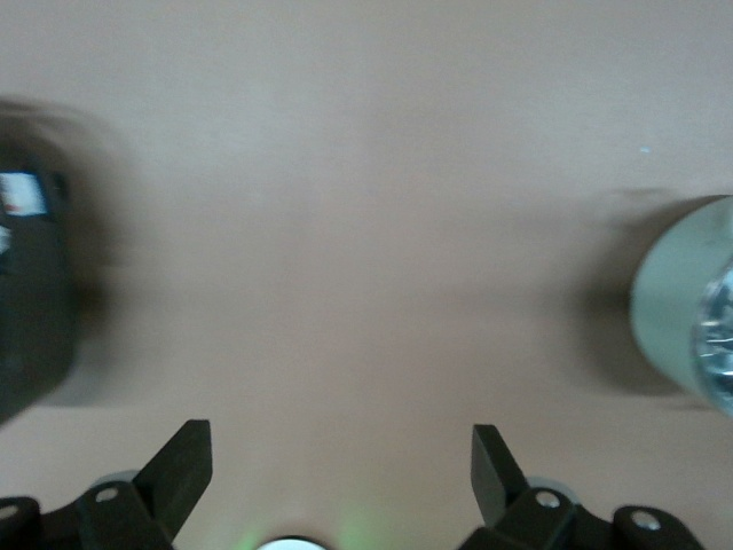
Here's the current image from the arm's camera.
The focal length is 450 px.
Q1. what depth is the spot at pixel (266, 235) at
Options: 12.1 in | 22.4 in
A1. 22.4 in

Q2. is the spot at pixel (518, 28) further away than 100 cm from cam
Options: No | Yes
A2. No

